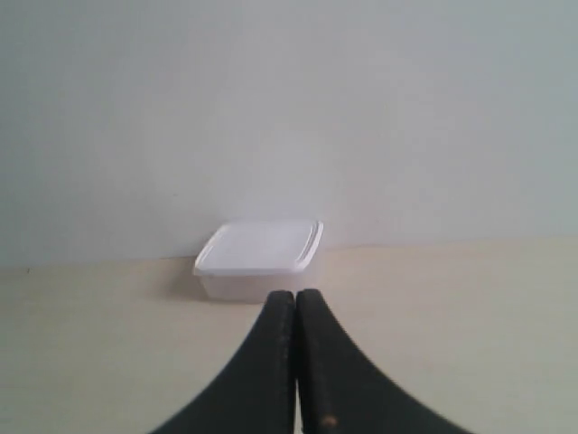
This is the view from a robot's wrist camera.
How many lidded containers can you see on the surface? There is one lidded container on the surface.
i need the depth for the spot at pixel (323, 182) 0.685 m
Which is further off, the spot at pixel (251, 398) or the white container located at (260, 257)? the white container located at (260, 257)
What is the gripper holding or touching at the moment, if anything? Nothing that can be seen
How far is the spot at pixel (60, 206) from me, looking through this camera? 0.830 m
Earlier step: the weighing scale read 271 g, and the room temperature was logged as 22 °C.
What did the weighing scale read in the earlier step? The weighing scale read 271 g.
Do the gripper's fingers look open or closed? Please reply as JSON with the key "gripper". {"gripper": "closed"}
